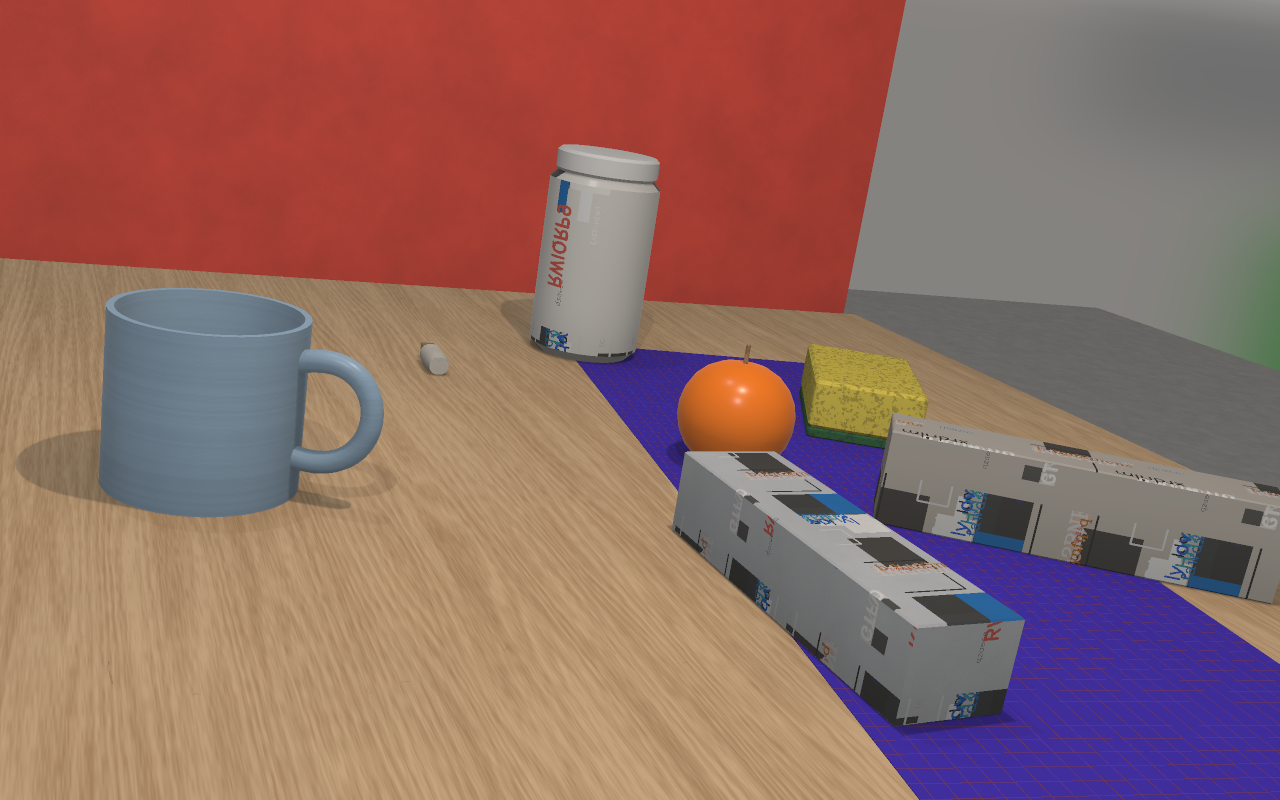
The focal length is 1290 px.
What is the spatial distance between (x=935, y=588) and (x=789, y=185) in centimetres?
75.1

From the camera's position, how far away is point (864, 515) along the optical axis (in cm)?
53.4

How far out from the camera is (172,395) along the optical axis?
1.675ft

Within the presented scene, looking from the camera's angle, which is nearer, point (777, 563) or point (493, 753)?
point (493, 753)

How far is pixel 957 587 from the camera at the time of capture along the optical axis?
0.47 metres

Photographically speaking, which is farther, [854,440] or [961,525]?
[854,440]

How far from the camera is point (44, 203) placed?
93.5 cm

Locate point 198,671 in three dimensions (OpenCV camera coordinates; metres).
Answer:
(-0.141, 0.087, 0.410)

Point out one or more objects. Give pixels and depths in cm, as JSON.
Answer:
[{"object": "box", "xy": [849, 588], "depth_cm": 46.8}, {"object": "jar", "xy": [595, 253], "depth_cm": 84.4}]

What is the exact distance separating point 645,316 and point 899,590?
60.5cm

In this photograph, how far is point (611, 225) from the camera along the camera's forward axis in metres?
0.84

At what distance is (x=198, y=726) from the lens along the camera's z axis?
381 millimetres

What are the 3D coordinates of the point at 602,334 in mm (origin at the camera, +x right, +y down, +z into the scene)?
(-25, -44, 861)

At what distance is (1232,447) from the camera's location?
13.617ft

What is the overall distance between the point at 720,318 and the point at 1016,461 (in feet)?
1.59

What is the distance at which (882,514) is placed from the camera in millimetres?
643

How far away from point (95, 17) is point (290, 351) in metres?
0.52

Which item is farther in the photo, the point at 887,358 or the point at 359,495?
the point at 887,358
